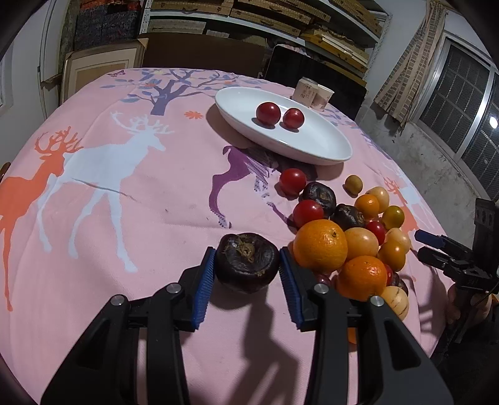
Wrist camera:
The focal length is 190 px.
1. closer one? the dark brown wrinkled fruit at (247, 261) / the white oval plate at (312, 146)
dark brown wrinkled fruit
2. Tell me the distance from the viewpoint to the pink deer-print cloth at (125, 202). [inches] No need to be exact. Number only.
5
